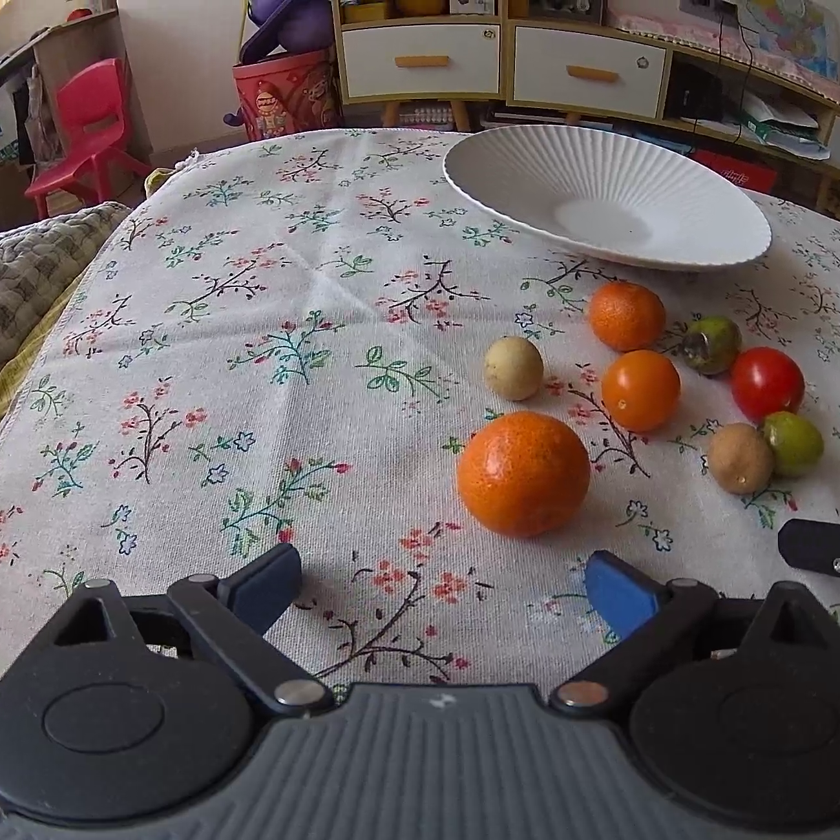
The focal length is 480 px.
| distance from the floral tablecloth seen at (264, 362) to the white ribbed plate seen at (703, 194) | 31.3cm |
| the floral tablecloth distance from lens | 21.4cm |
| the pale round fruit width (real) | 2.4cm |
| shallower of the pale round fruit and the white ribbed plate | the pale round fruit |
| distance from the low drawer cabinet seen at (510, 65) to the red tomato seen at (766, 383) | 109.0cm |
